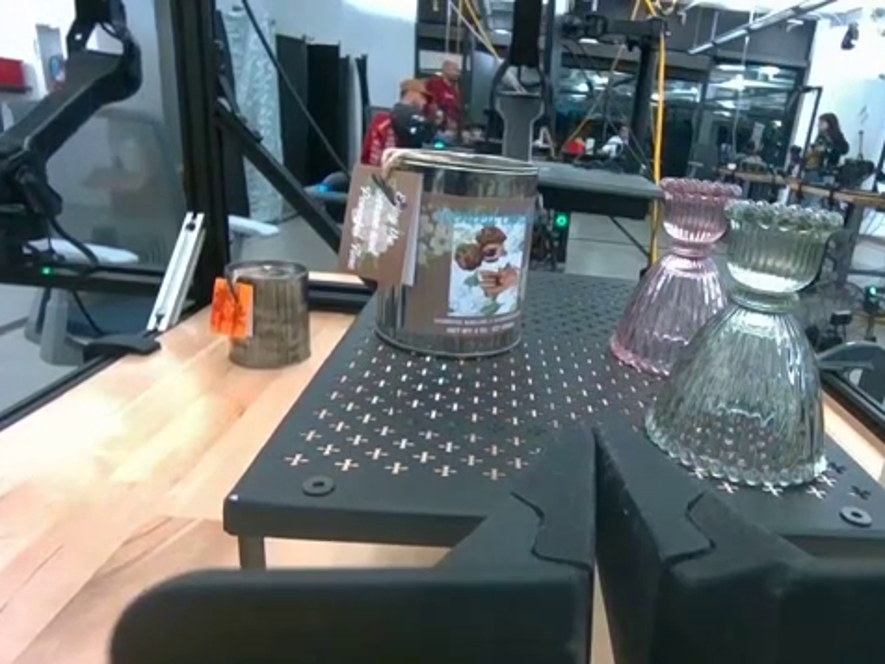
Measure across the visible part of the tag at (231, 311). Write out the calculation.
True span ≈ 4.4 cm
Edges: (231, 291), (231, 337)
Span in the image = 337 − 291 = 46 px
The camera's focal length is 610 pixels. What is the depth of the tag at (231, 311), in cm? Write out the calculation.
Depth = focal length × true span ÷ span in the image = 610 × 4.4 ÷ 46 = 58.3 cm
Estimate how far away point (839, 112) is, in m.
4.534
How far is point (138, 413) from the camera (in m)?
0.476
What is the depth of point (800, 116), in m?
4.537
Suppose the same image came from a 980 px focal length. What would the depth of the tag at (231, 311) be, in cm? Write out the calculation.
Depth = focal length × true span ÷ span in the image = 980 × 4.4 ÷ 46 = 93.7 cm
